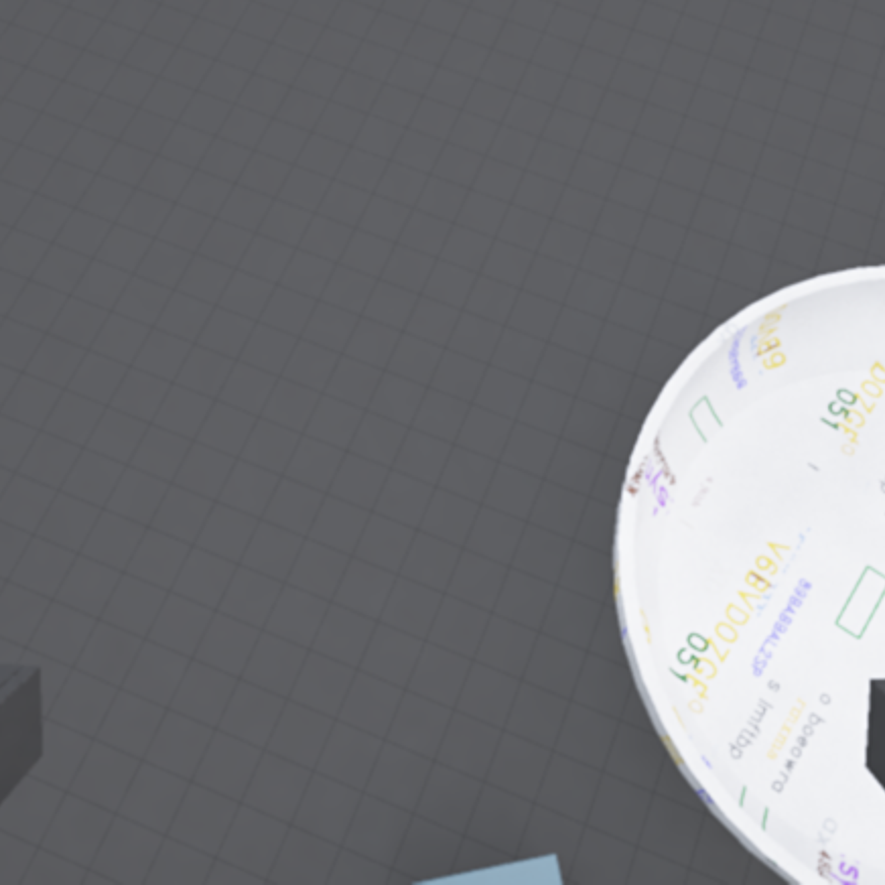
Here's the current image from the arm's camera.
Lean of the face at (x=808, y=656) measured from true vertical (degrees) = 90°
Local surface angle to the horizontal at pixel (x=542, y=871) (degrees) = 0°
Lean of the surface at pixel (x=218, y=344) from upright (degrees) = 90°
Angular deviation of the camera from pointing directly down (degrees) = 21°
